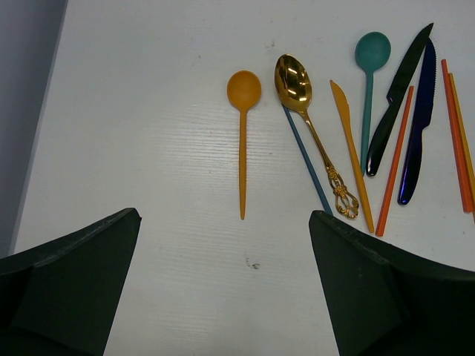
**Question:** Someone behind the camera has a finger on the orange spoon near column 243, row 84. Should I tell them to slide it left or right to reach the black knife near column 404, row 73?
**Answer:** right

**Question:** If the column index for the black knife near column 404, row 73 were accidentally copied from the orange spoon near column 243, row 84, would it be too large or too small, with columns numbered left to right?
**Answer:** too small

